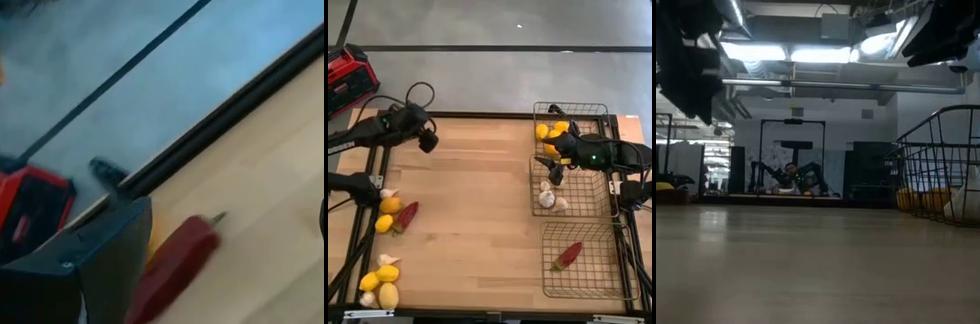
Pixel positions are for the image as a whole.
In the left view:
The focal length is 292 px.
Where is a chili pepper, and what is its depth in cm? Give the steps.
Position in the image: (176, 261)
Opposite edges: (155, 251), (191, 281)
Size in pixels = sqrt((191 - 155)^2 + (281 - 251)^2) = 47 px
Real size: about 4.3 cm
Distance from the camera = focal length * real size / size in pixels = 292 * 4.3 / 47 = 26.7 cm
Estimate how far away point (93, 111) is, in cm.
165.9
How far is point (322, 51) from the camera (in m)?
0.30
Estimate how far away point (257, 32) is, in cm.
143.9
